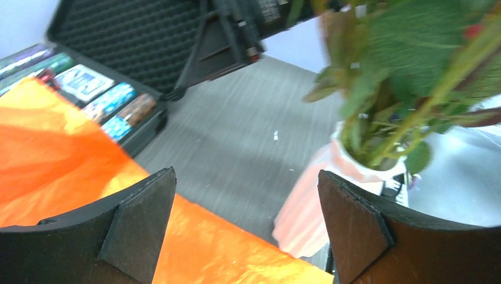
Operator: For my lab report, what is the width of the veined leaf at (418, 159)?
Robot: approximately 1.6 cm
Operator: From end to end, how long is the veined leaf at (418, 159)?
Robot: approximately 2.4 cm
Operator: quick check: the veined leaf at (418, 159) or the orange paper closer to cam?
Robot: the veined leaf
